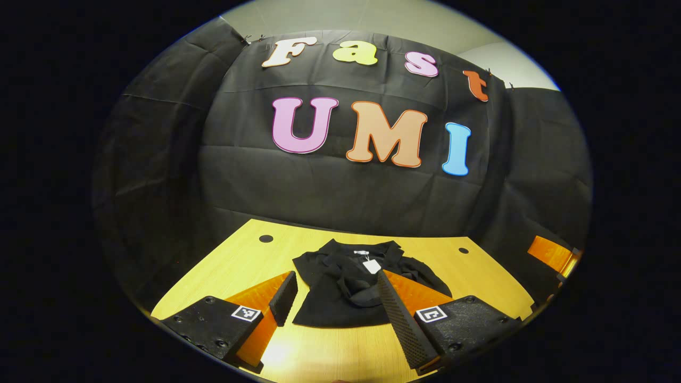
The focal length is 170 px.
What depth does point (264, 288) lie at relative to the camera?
0.098m

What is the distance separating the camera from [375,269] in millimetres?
428

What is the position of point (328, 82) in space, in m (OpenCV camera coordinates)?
(-0.053, -0.562, 0.600)

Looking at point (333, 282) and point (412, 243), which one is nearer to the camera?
point (333, 282)

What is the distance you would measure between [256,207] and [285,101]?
561 mm

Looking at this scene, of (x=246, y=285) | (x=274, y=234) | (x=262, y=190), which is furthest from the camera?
(x=262, y=190)

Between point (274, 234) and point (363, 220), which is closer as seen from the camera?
point (274, 234)

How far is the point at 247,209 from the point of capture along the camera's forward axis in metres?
0.715

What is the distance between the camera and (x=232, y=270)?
1.089 ft

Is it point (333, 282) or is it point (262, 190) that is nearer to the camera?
point (333, 282)

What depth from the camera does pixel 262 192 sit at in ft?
2.279

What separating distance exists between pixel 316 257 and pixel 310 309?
0.615 ft

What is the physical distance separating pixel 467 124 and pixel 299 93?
0.829 meters

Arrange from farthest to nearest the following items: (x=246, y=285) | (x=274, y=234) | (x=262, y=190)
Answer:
(x=262, y=190) > (x=274, y=234) > (x=246, y=285)

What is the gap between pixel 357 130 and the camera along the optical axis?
0.627 meters

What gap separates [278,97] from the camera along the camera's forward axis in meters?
0.616

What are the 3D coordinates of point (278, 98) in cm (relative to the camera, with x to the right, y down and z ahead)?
(-28.3, -49.4, 61.7)

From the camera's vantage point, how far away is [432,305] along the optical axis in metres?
0.073

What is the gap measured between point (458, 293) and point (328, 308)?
35.3 cm

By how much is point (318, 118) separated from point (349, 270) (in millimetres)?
627

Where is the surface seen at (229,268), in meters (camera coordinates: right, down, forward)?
(-0.295, 0.226, 0.334)

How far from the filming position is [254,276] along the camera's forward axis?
334mm

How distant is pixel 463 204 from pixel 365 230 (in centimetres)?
52.5
